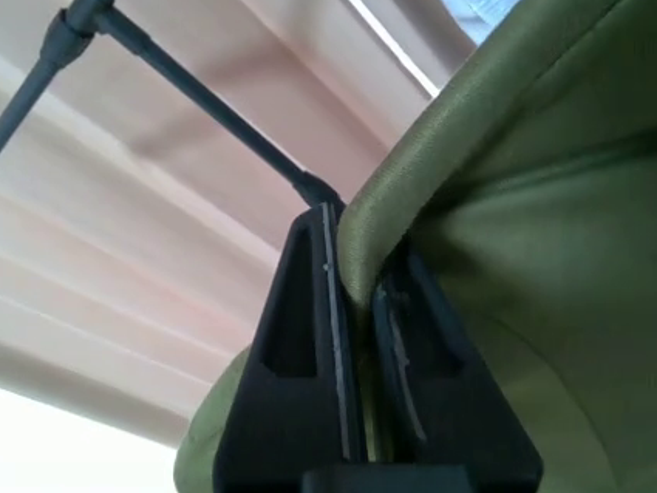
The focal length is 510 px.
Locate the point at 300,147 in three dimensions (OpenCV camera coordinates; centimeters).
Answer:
(-4.8, -15.8, 80.7)

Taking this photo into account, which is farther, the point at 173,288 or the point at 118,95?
the point at 173,288

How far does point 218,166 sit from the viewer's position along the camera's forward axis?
83.3cm

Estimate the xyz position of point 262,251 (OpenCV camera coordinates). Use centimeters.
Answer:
(-13.4, 1.0, 98.0)

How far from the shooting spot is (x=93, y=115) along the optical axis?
0.736 m

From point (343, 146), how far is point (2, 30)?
512 mm

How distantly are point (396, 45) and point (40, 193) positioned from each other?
59.0cm

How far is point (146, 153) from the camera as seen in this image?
0.795 metres

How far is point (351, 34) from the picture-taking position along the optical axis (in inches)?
26.17

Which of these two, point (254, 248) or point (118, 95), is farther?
point (254, 248)

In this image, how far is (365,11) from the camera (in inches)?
24.81

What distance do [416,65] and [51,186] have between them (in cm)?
58.9

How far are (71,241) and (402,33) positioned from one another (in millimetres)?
633

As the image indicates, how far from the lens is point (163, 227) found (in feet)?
2.938

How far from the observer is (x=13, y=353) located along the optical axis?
3.018ft

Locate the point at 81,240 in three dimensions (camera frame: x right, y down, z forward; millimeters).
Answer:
(-432, -10, 850)

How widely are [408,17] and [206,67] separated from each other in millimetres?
279

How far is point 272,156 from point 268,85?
26.3cm

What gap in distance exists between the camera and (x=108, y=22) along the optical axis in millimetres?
407

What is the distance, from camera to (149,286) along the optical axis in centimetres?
95.5
